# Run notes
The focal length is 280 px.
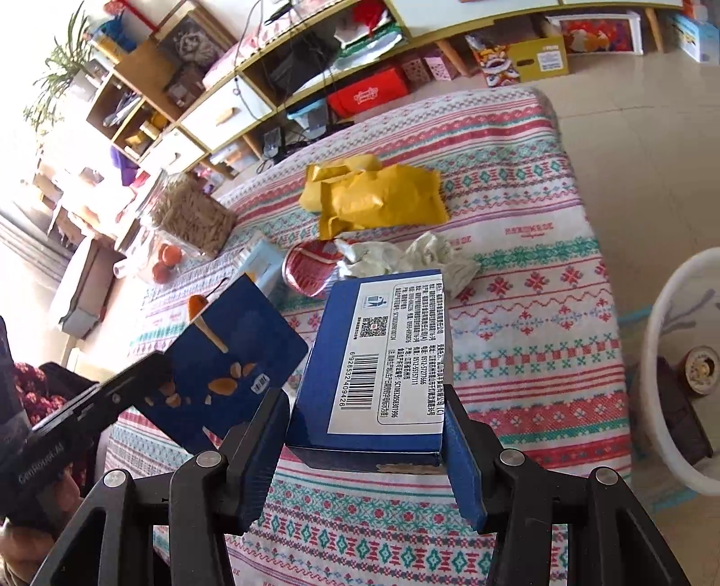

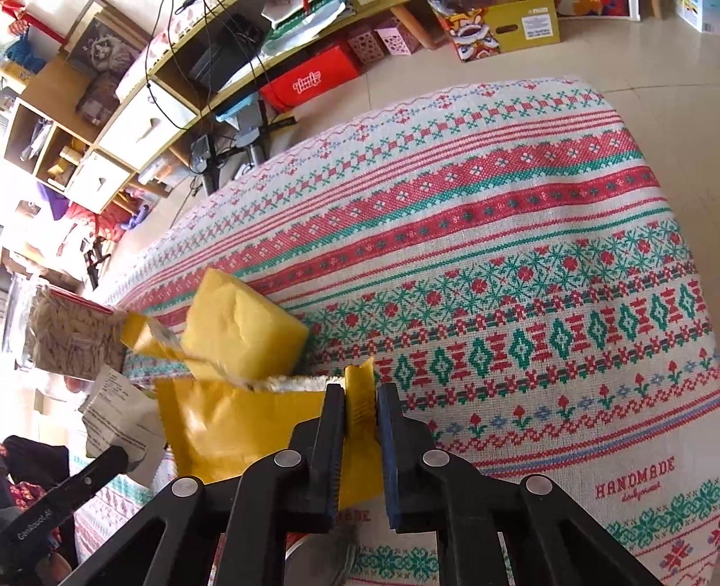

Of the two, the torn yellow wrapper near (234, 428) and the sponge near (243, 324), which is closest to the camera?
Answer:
The torn yellow wrapper
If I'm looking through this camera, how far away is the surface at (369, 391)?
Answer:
~10.9 centimetres
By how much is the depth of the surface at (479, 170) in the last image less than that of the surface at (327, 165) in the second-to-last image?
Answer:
16.4 centimetres
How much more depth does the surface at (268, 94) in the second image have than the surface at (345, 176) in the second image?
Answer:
~56.9 centimetres
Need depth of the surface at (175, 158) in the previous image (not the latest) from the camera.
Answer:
~110.8 centimetres
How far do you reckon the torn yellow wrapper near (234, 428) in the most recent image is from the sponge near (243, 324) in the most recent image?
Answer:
~5.5 centimetres
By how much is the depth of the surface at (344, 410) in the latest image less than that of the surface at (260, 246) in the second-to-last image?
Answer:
20.2 centimetres
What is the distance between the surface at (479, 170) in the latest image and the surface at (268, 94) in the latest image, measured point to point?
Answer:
~89.3 centimetres
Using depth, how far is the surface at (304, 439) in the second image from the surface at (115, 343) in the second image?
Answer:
~30.0 centimetres
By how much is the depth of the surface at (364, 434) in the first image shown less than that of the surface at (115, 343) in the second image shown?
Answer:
16.0 centimetres
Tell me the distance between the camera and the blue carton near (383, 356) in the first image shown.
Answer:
~11.3 centimetres
